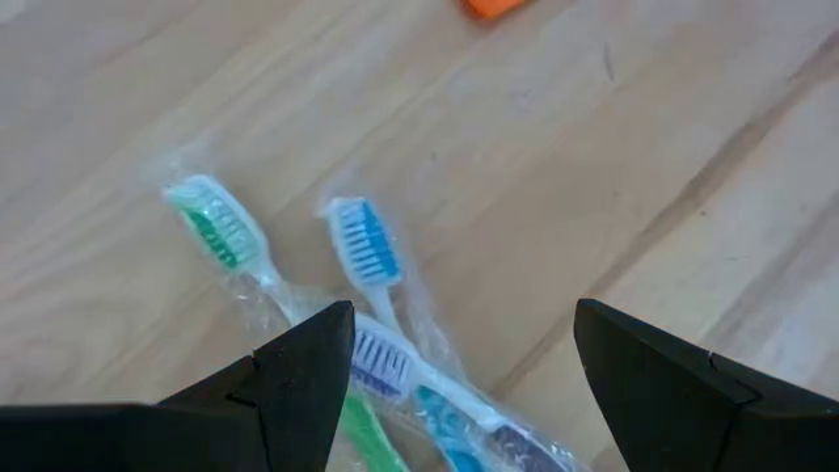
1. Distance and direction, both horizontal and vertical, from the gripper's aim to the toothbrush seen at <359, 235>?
To point right at the toothbrush seen at <359, 235>, I need to shift 2.9 centimeters left and 1.3 centimeters up.
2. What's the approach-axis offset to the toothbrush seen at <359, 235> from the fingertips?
Projected onto the approach axis, the distance from the fingertips to the toothbrush seen at <359, 235> comes to 2.4 centimeters.
